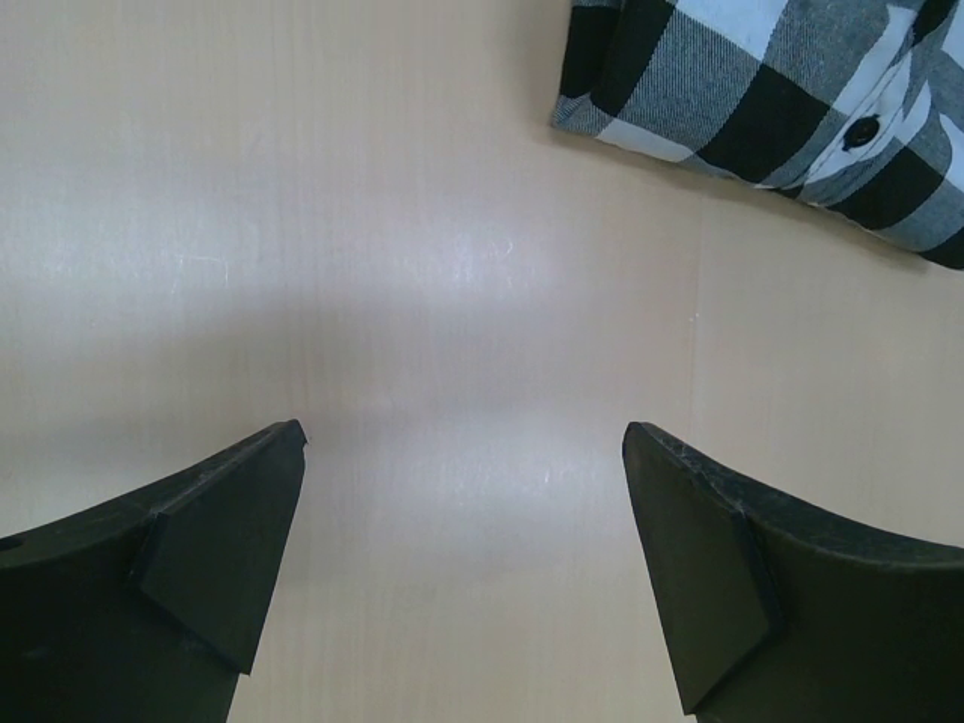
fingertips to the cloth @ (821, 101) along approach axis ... 12.5 cm
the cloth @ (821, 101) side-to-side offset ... right by 12.7 cm
